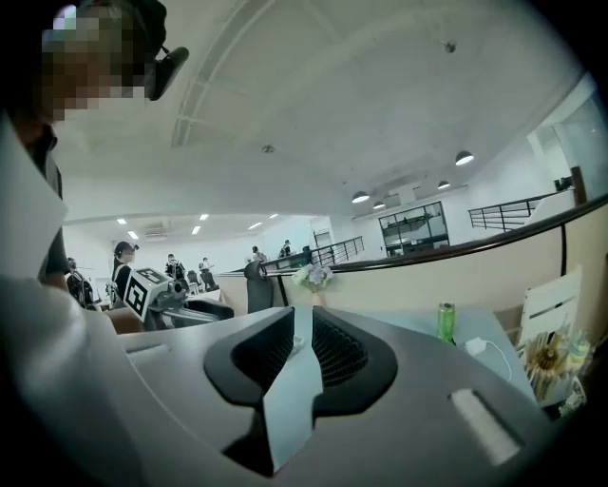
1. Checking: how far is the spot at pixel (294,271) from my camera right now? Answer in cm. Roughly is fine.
108 centimeters.
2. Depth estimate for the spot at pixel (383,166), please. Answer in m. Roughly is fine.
4.16 meters.
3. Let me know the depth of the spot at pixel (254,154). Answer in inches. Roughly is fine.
111 inches.
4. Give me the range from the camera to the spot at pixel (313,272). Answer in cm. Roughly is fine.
81 centimeters.
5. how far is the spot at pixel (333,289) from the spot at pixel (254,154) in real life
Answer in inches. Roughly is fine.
126 inches.
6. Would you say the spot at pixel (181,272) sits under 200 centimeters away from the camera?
Nope.
